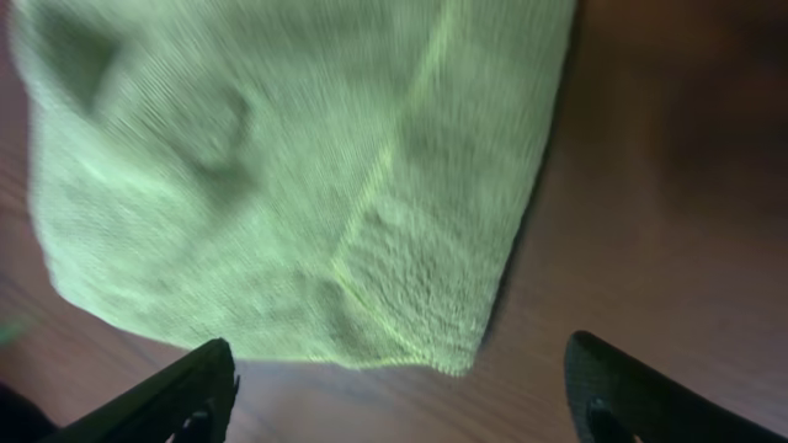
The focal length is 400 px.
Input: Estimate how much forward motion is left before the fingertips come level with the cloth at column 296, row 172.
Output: About 0.080 meters.
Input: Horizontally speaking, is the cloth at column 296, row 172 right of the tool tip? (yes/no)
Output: No.
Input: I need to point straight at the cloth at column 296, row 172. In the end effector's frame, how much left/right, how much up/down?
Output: 0.038 meters left, then 0.022 meters up.
